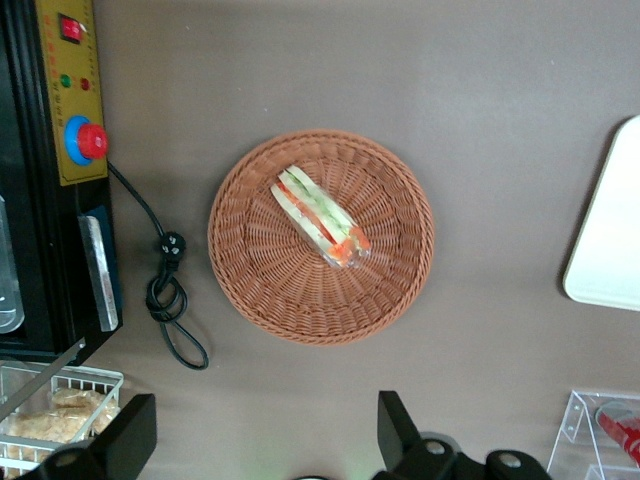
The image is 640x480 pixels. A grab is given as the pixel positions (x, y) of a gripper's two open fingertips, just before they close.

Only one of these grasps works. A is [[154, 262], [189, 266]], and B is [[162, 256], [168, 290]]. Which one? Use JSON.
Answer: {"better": "A", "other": "too_narrow"}

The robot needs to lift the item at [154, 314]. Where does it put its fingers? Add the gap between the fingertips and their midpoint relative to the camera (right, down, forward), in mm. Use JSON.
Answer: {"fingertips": [[147, 272], [185, 275]], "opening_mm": 58, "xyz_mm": [-235, 44, 580]}

